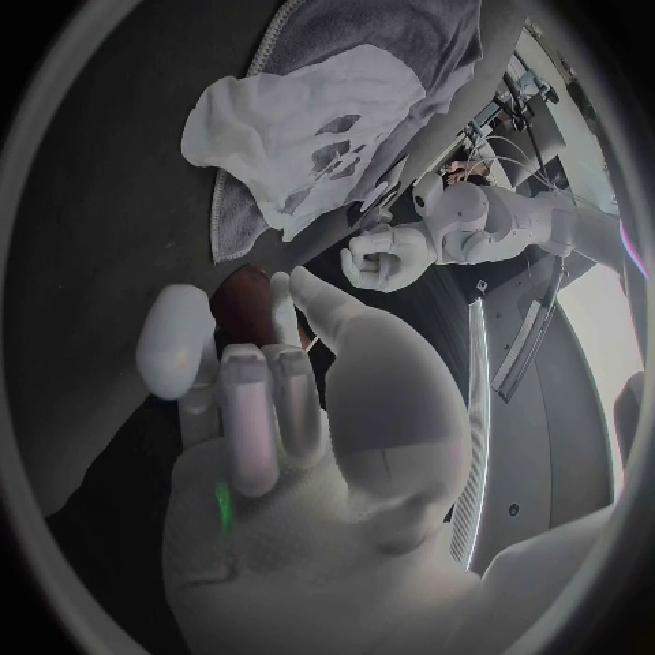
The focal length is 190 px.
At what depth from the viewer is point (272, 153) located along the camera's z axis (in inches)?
3.95

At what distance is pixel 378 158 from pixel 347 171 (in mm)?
83

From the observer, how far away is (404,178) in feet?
1.51

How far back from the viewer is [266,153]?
0.316 ft

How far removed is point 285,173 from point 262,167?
39 millimetres

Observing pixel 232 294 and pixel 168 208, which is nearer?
pixel 168 208

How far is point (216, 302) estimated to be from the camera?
0.19 meters

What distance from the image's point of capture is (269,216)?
15.7 centimetres

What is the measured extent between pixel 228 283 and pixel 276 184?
0.358 feet

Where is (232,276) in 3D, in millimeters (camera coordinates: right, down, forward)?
(-104, -47, 195)

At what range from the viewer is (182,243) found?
0.10 meters

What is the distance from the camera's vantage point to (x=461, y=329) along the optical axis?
1.64 metres

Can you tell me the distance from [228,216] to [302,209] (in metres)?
0.11

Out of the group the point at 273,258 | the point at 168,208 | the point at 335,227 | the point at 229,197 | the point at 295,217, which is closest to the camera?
the point at 168,208

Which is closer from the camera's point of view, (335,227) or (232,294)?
(232,294)

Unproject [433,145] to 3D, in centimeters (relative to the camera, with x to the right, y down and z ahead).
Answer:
(29.9, -39.2, 35.1)

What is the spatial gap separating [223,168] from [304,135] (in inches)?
2.66

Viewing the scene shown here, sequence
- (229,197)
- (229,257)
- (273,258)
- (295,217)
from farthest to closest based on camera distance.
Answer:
(273,258) > (295,217) > (229,257) > (229,197)

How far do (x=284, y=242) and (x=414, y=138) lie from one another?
297 millimetres

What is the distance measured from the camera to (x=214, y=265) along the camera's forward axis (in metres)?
0.15

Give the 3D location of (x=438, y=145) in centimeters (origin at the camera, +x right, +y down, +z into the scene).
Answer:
(34.3, -42.8, 37.7)

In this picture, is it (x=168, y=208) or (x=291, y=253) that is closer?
(x=168, y=208)

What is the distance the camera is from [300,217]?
0.724 ft
